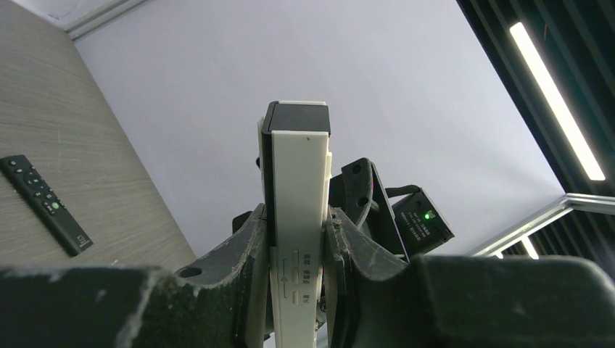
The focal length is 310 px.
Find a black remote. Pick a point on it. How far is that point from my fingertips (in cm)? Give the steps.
Where the fingertips would meet: pixel (300, 213), depth ≈ 14.9 cm
Black remote: pixel (18, 170), depth ≈ 39.5 cm
Forward = object depth - fingertip depth = 39.5 - 14.9 = 24.6 cm
Right of the fingertips ≈ -36.6 cm
Down from the fingertips ≈ -2.5 cm
Total distance = sqrt(forward^2 + right^2 + down^2) = sqrt(24.6^2 + (-36.6)^2 + (-2.5)^2) = 44.2 cm
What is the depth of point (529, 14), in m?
2.057
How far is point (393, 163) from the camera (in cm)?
82.8
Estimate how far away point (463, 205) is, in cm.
83.5
